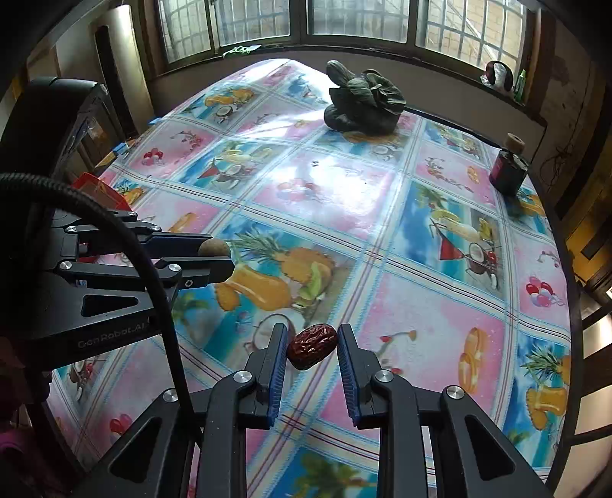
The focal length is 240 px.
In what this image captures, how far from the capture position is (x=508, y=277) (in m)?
0.18

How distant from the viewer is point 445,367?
0.467 feet

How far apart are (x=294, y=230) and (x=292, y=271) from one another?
0.04m

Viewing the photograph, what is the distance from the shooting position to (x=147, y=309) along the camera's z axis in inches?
3.21

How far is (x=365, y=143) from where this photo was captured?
0.31 metres

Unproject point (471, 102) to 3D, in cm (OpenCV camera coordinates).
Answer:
(76.9, -79.7, 68.8)

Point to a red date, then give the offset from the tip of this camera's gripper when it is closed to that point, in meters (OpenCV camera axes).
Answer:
[312,346], offset (0.001, -0.001, -0.019)

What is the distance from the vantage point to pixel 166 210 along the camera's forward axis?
0.798ft

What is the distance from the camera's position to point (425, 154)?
0.981 ft

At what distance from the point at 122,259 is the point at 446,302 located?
32.8 centimetres

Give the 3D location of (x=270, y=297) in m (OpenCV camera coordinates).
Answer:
(-0.029, 0.019, 0.180)

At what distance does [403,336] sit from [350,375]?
0.313 feet

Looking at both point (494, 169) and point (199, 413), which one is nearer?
point (199, 413)

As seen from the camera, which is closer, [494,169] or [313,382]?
[313,382]

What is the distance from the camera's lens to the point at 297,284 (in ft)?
0.61

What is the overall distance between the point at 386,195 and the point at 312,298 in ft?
0.48

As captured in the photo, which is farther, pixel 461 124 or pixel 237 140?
pixel 461 124

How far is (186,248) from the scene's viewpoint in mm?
152
